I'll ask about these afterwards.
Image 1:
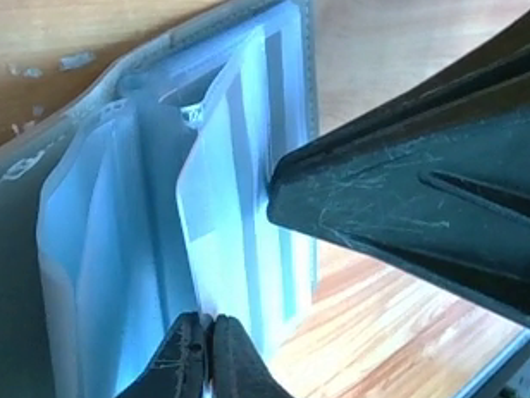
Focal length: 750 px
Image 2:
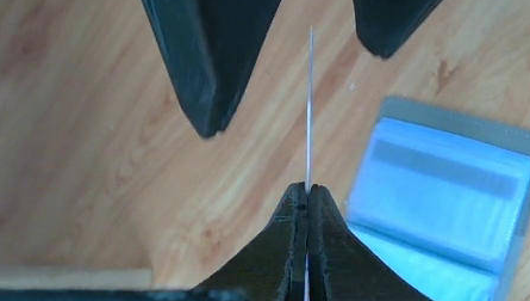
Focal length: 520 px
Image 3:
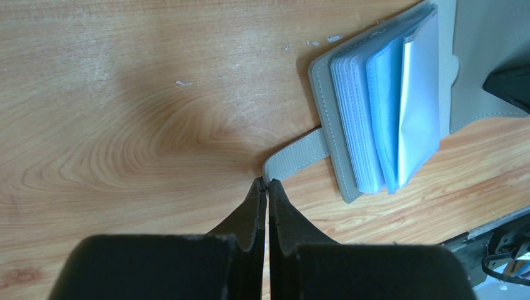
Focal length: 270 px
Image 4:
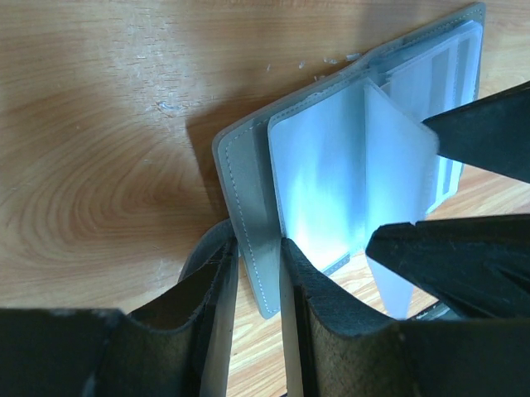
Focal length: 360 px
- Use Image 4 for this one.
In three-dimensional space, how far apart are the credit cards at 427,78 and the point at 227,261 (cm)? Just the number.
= 11.6
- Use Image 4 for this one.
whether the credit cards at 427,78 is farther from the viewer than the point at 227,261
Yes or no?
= Yes
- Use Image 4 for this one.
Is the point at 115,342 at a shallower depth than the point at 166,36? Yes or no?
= Yes
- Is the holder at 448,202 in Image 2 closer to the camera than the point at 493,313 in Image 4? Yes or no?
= No
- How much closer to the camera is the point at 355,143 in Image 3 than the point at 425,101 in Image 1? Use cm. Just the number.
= 2.4
